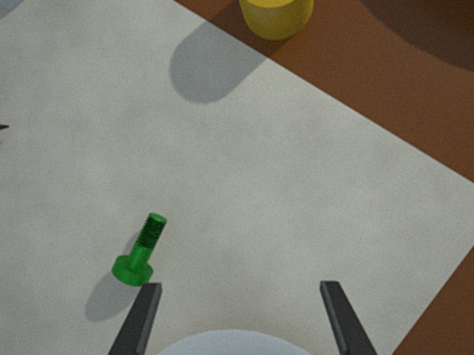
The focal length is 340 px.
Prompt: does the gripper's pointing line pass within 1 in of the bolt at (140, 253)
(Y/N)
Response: N.

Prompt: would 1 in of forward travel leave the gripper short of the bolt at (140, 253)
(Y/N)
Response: Y.

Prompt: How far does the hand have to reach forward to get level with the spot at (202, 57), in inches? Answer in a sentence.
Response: In the gripper's forward direction, the gap from the tips to the spot at (202, 57) measures 4.2 in.

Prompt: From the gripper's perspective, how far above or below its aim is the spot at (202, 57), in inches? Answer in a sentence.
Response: Measured in the wrist cam image, the spot at (202, 57)'s vertical distance from the end effector's aim line is 3.2 in up.

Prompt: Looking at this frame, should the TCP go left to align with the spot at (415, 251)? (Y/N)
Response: N.

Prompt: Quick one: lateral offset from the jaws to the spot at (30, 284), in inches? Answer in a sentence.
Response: For the fingers to line up with the spot at (30, 284), the hand should shift 5.4 in to the left.

